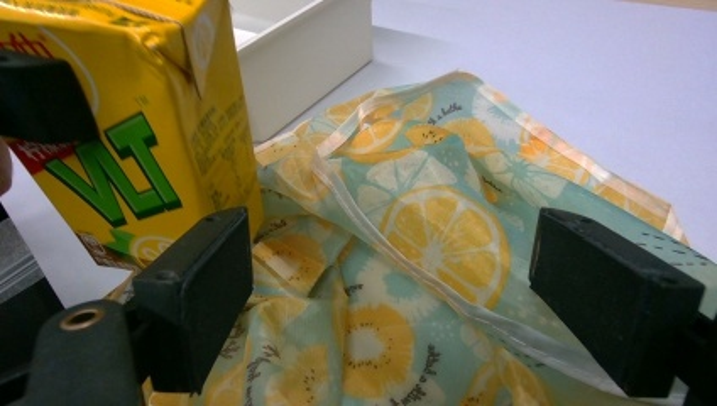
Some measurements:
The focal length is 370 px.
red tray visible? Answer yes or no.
no

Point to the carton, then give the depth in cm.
column 142, row 127, 10.1 cm

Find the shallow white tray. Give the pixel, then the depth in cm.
column 305, row 43, 27.9 cm

